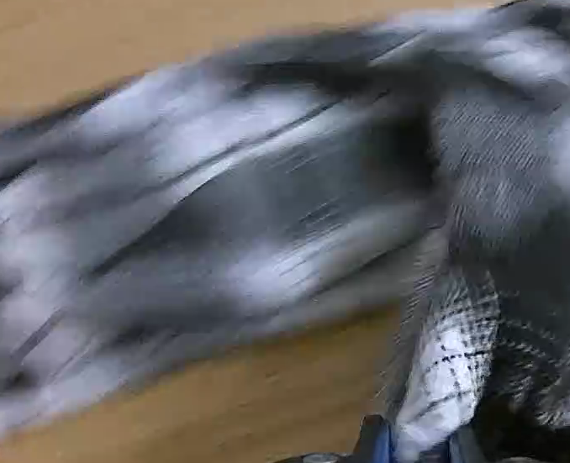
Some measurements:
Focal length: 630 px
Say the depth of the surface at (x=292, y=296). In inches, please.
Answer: Roughly 10.0 inches.
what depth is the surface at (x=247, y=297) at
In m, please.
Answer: 0.252 metres.
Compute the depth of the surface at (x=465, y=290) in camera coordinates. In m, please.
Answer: Roughly 0.134 metres from the viewpoint.
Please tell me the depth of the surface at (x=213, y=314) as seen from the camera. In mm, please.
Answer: The depth is 252 millimetres.
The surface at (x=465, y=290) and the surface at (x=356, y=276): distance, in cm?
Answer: The distance is about 12.4 centimetres.
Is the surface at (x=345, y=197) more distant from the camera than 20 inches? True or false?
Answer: False.
